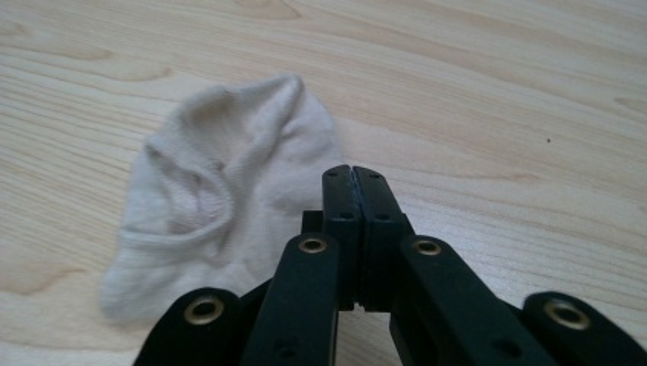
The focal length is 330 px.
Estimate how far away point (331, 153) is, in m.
0.131
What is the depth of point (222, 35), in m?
0.174
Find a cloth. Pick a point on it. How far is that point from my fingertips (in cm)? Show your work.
Where the fingertips would meet: pixel (349, 202), depth ≈ 11.2 cm
Cloth: pixel (229, 165), depth ≈ 11.8 cm
Forward = object depth - fingertip depth = 11.8 - 11.2 = 0.6 cm
Right of the fingertips ≈ -4.2 cm
Down from the fingertips ≈ -1.3 cm
Straight-line distance = √(forward² + right² + down²) = √(0.6² + (-4.2)² + (-1.3)²) = 4.4 cm
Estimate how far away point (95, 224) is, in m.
0.126
